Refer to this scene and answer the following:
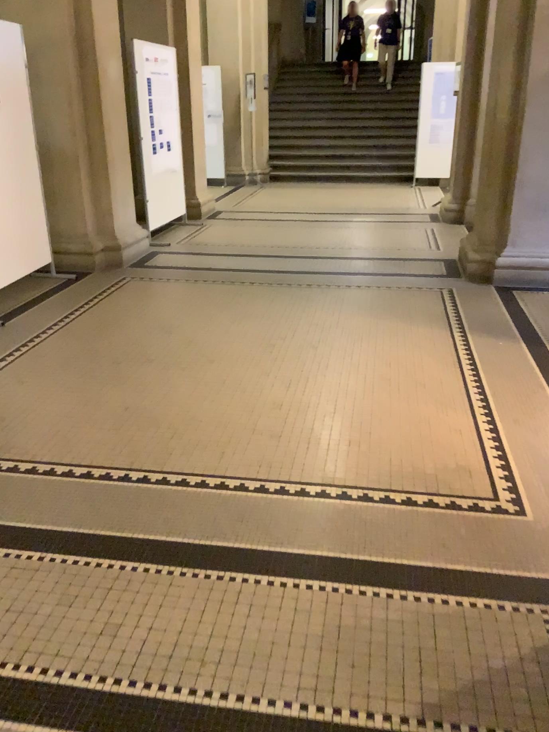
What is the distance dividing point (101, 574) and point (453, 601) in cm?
109

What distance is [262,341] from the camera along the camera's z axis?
155 inches

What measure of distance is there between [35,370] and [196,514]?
1.73m

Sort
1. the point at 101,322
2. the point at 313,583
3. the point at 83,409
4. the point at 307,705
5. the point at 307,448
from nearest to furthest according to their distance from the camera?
the point at 307,705 → the point at 313,583 → the point at 307,448 → the point at 83,409 → the point at 101,322

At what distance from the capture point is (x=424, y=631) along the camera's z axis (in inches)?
71.0

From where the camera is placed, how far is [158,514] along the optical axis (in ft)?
7.63

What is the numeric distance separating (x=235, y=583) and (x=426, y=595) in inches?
22.8

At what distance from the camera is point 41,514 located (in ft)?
7.65

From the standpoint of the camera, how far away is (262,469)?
261 centimetres

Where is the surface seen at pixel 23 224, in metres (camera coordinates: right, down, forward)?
(-1.92, -1.08, 4.86)

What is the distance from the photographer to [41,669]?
1696mm

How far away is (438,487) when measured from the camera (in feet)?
8.08

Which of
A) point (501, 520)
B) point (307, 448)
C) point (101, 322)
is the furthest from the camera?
point (101, 322)

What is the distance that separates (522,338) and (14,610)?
3.19 metres

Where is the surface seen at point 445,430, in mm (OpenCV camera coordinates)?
(764, 290, 2875)

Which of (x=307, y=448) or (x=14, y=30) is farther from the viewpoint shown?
(x=14, y=30)

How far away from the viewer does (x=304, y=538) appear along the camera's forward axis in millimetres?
2190

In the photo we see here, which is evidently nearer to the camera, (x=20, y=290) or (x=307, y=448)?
(x=307, y=448)

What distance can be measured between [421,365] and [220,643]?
7.11 ft

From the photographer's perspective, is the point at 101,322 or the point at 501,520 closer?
the point at 501,520

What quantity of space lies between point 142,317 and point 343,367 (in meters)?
1.60

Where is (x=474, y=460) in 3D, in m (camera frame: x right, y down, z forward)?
(0.82, 0.39, 2.64)

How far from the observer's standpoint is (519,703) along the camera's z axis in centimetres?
159
